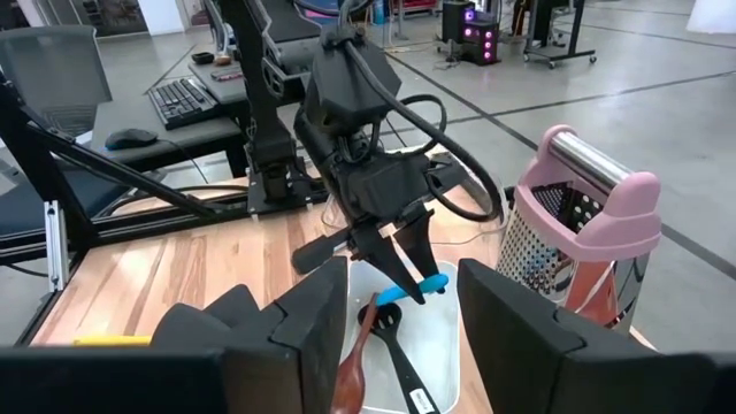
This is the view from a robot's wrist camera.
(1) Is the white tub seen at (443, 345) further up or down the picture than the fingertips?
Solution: Down.
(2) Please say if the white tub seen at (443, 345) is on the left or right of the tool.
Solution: Right.
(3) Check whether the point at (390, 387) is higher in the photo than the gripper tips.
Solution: No.
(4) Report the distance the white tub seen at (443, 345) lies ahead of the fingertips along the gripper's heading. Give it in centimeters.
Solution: 26.8 cm.
